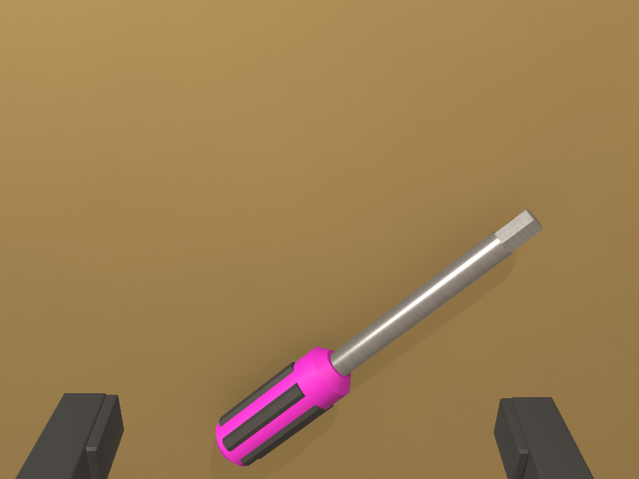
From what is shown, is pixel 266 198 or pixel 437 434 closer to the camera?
pixel 266 198

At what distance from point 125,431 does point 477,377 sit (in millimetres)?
109

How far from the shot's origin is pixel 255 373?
0.644 feet

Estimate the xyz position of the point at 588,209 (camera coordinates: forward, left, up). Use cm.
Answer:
(17.1, -7.0, 0.8)

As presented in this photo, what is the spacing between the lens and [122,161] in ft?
0.541

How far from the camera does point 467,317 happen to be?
0.187m

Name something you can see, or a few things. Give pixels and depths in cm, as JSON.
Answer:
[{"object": "screwdriver", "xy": [332, 369], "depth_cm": 17.9}]

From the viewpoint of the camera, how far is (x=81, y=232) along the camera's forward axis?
0.174m

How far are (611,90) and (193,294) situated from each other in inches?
4.70

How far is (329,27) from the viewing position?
0.491 ft

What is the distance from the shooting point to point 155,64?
6.05 inches

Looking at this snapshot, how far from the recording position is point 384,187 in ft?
0.552

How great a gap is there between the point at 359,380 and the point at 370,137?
0.076 meters

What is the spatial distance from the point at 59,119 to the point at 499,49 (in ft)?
0.345

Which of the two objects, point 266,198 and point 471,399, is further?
point 471,399

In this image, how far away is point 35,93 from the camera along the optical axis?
0.514 feet

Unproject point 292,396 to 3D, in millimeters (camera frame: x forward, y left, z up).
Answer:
(180, 7, -43)
